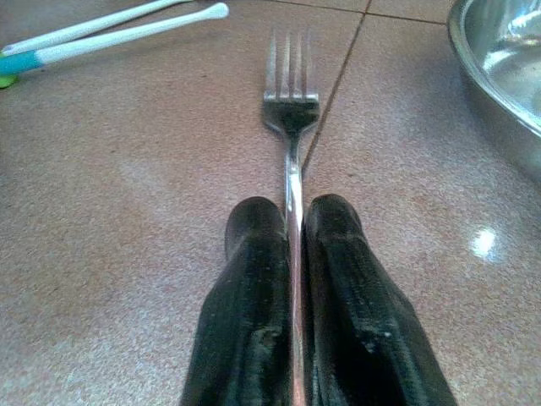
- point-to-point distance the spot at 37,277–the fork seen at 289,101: 0.114 m
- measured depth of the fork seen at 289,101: 0.149 m
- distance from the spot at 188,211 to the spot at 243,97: 0.064 m
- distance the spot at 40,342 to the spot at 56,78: 0.130 m
